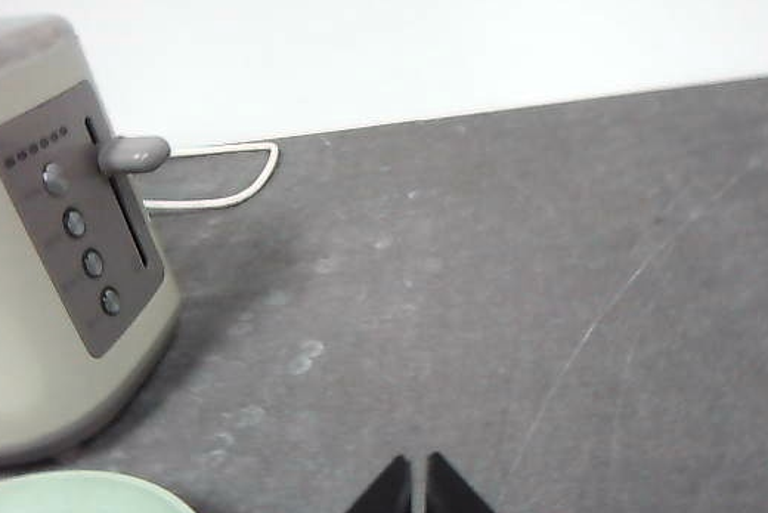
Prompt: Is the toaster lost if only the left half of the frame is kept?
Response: No

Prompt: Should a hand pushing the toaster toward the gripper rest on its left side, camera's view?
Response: Yes

